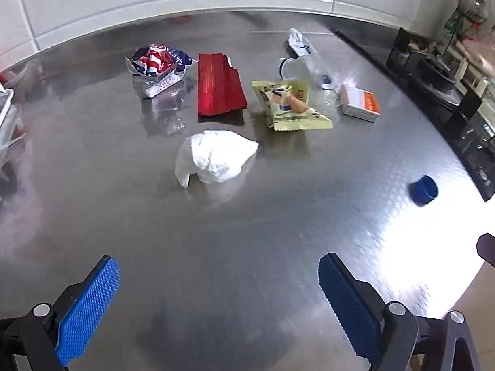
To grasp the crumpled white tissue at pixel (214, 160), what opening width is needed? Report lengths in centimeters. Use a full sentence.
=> The crumpled white tissue at pixel (214, 160) has a width of 4.5 centimeters.
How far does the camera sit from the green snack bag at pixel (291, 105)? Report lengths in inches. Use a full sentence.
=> The distance from the camera to the green snack bag at pixel (291, 105) is 8.6 inches.
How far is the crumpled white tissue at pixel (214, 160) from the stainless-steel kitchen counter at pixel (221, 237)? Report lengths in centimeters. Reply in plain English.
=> Straight-line distance, the crumpled white tissue at pixel (214, 160) to the stainless-steel kitchen counter at pixel (221, 237): 5.9 centimeters.
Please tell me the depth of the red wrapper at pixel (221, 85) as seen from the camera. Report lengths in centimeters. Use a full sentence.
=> The camera sees the red wrapper at pixel (221, 85) at a depth of 27.9 centimeters.
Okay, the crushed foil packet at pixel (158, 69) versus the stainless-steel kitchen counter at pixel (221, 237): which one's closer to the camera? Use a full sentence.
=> Of the two, the crushed foil packet at pixel (158, 69) and the stainless-steel kitchen counter at pixel (221, 237), the one nearest the camera is the stainless-steel kitchen counter.
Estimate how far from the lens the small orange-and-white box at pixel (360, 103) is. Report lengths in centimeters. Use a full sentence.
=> The estimated depth of the small orange-and-white box at pixel (360, 103) from the camera is 26.7 centimeters.
